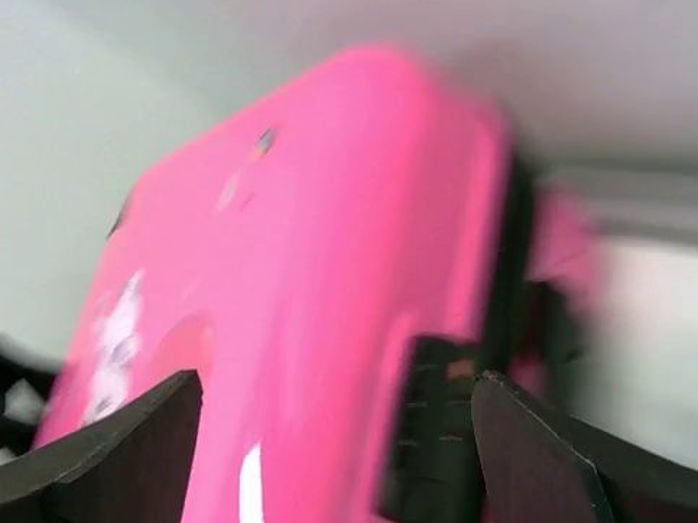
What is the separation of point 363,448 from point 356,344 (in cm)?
4.0

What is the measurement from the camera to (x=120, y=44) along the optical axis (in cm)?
79.4

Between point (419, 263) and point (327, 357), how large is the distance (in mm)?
57

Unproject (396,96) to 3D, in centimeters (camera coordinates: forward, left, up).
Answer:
(25.1, -2.1, 7.1)

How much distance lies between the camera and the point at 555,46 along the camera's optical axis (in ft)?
1.159

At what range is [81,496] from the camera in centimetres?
7.8

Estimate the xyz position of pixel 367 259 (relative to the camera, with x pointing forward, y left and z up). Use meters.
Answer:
(0.229, -0.007, 0.001)

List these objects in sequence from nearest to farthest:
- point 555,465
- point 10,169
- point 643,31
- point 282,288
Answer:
1. point 555,465
2. point 282,288
3. point 643,31
4. point 10,169

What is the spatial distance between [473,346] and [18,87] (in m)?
0.774

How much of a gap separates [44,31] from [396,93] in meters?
0.719

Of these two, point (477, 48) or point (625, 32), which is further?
point (477, 48)

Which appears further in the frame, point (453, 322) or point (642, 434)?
point (642, 434)

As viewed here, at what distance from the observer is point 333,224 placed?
0.770 feet

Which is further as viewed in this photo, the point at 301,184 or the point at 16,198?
the point at 16,198

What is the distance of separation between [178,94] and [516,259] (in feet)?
2.438

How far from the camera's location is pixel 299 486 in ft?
0.672

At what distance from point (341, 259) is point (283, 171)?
70mm

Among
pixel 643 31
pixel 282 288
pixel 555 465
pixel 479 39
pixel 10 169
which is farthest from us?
pixel 10 169

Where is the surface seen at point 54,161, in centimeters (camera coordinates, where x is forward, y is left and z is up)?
(80.8, 41.7, 14.2)

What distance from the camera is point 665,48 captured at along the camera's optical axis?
309 mm

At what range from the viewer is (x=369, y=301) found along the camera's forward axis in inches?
8.88

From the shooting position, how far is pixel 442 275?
0.246m

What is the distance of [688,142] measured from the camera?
374mm
